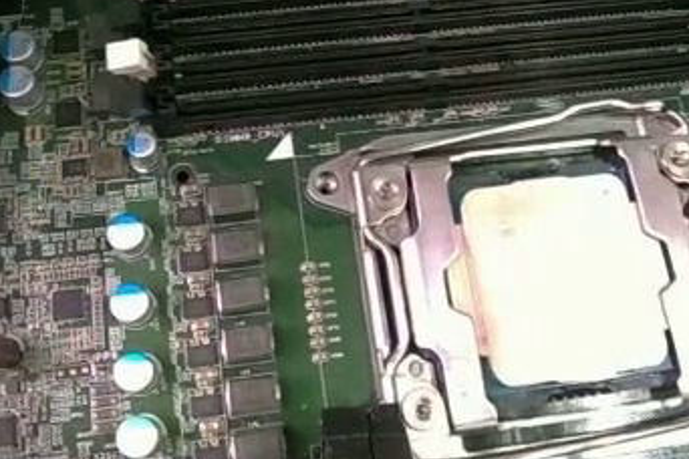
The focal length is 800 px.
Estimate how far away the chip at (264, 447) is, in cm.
16.0
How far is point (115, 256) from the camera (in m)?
0.175
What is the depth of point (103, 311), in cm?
17.1
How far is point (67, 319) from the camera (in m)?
0.169
